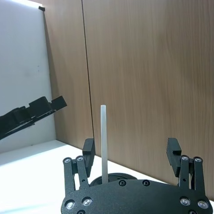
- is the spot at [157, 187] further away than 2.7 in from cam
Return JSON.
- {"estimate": true}
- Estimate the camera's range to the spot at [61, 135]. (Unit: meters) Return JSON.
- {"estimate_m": 0.898}
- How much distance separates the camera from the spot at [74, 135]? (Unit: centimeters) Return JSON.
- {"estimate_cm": 78.0}
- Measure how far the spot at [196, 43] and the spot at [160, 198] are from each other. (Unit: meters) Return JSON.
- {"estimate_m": 0.315}
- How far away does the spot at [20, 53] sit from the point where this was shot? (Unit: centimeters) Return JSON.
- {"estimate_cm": 79.5}
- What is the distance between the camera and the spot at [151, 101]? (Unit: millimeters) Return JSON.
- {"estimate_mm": 432}
